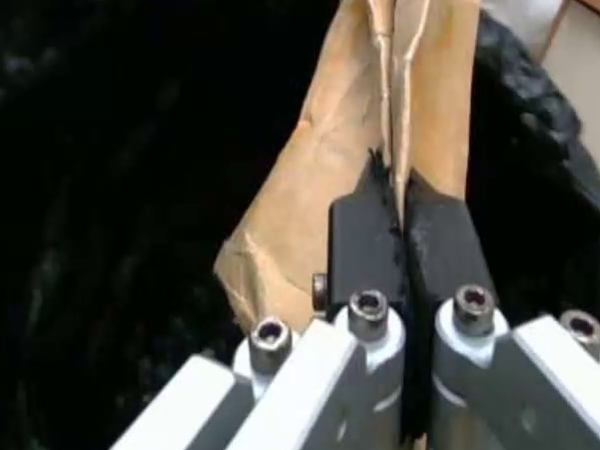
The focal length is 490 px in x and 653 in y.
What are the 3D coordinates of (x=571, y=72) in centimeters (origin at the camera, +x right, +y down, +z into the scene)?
(37.1, -15.6, 62.5)

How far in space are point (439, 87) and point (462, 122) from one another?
0.49 inches

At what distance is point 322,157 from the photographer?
0.157 metres

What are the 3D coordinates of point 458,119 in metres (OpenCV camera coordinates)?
(0.049, -0.025, 0.146)

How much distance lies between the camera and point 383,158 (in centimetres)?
12.8

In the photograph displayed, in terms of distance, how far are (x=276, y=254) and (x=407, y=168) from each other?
50 millimetres

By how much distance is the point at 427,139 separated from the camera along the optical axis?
0.139 meters

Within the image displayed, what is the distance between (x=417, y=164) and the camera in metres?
0.138

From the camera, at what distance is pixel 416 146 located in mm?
137

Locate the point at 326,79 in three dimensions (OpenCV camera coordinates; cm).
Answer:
(0.9, -3.6, 15.8)

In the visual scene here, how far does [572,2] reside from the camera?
0.642m

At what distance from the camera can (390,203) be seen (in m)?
0.119

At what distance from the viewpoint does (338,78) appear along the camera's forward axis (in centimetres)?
15.9

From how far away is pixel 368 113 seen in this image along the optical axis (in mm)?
153
